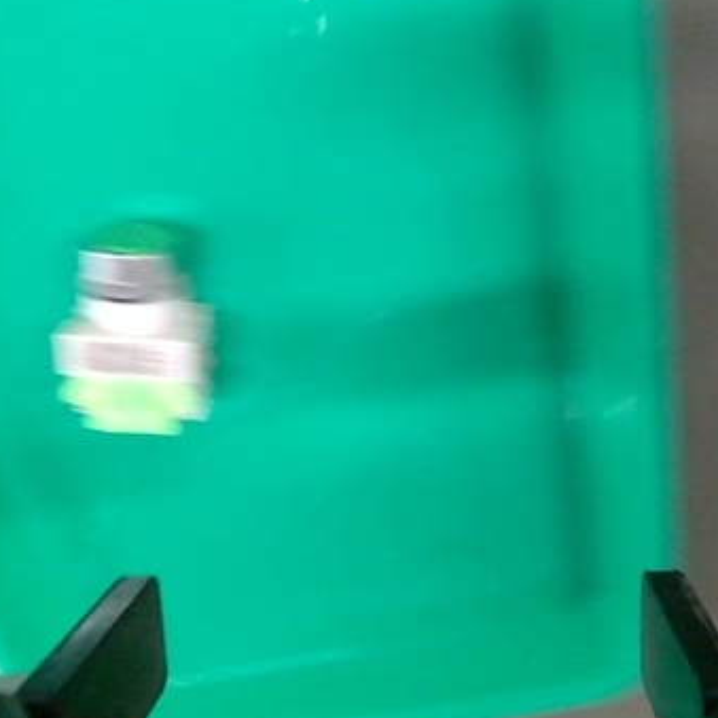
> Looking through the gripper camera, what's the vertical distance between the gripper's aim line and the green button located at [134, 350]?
Up: 44 mm.
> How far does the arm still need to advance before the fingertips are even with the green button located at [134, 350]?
98 mm.
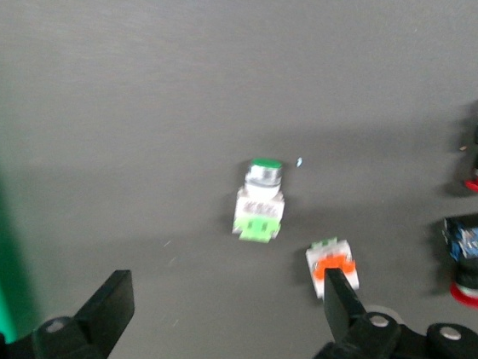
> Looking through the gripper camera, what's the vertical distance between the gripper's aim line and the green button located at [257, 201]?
Up: 24 mm.
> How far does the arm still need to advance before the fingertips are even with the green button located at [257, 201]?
110 mm.
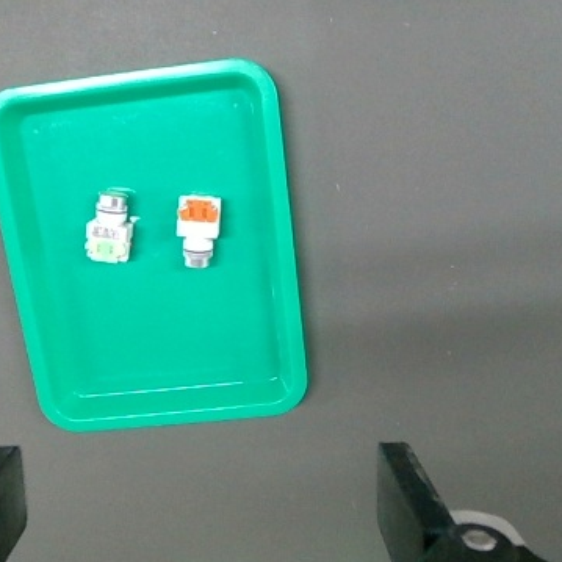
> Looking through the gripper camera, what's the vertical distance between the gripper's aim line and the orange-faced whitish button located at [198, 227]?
Up: 53 mm.
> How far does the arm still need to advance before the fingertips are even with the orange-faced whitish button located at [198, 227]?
392 mm.
